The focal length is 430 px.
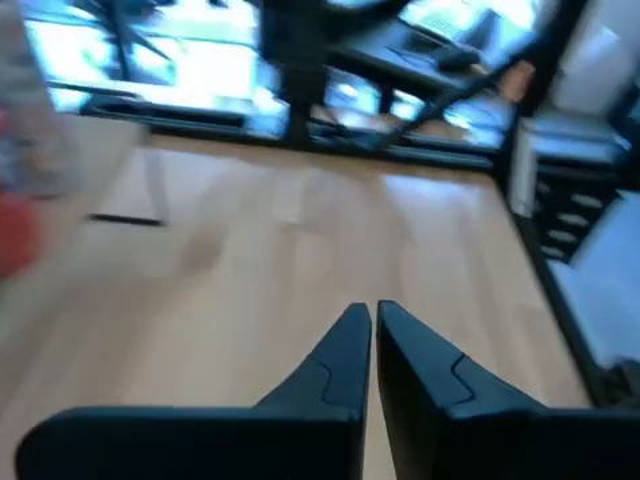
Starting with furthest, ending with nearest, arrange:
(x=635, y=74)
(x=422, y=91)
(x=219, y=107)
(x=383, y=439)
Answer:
(x=635, y=74)
(x=422, y=91)
(x=219, y=107)
(x=383, y=439)

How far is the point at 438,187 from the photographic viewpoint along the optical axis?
2.341 feet

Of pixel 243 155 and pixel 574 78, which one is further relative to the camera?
pixel 574 78

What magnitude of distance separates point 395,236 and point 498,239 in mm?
159

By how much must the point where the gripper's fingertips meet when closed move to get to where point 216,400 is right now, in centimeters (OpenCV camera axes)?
(-11.0, 13.2, 29.8)

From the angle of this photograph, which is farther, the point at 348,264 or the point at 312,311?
the point at 348,264

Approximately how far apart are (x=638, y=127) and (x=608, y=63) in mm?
2771

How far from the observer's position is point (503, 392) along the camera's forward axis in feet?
0.201

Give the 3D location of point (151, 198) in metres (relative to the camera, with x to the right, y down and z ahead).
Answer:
(-0.239, -0.059, 0.614)

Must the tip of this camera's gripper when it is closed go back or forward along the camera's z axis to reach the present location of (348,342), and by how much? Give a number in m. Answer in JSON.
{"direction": "back", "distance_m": 0.029}

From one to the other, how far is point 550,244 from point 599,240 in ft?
4.795

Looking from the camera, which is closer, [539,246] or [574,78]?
[539,246]

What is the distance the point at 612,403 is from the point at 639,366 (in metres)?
0.046

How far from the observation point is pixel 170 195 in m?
0.624

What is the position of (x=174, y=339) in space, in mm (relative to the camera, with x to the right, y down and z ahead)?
(-153, 104, 452)

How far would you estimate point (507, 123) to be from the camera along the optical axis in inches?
27.75

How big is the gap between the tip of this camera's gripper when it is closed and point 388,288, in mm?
435

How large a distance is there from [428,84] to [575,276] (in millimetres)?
1345

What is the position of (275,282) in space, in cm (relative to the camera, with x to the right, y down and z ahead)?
(-5.4, 5.1, 52.4)

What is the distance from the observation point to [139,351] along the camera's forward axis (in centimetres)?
43.7

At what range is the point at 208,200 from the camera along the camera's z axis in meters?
0.625

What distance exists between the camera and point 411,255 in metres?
0.585

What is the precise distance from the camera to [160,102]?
792 mm

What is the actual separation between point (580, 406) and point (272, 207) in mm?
448

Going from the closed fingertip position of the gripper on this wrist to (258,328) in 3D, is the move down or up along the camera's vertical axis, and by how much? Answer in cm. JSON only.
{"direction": "down", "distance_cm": 7.7}

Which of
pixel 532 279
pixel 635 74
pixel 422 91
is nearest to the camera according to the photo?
pixel 532 279

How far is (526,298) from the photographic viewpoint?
0.552 metres
